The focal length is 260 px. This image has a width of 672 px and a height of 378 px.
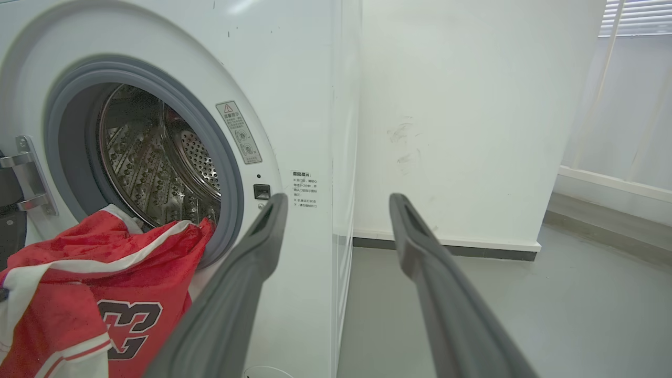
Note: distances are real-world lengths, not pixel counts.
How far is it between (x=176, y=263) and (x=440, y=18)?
0.878 meters

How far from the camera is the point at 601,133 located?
1.156 m

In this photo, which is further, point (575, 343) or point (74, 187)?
point (575, 343)

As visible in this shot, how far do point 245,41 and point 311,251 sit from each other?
26.4 cm

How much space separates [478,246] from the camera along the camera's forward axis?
95.7 cm

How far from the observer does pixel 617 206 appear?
121.7 centimetres

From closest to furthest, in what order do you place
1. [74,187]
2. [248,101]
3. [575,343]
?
1. [248,101]
2. [74,187]
3. [575,343]

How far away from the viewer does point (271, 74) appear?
0.281 metres

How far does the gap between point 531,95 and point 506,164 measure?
0.722 feet

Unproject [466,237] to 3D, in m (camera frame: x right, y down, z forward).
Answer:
(0.490, 0.192, 0.963)

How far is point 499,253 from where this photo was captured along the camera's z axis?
3.160 feet

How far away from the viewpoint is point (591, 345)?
635 mm

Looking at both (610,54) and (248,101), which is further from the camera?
(610,54)

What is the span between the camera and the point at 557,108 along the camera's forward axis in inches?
30.50

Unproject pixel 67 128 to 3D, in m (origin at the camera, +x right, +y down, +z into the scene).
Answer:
(-0.422, -0.091, 0.393)

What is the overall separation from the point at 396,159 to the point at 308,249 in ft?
2.078

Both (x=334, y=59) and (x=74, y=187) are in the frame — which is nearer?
(x=334, y=59)

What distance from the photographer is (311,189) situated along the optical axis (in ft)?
1.062

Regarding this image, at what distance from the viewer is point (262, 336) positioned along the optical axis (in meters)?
0.444

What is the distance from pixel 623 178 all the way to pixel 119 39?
5.940 ft

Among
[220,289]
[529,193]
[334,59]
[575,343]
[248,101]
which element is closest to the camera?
[220,289]

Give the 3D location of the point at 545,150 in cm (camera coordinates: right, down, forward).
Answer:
(67.9, -11.3, 82.3)

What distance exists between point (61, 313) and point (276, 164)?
255 millimetres
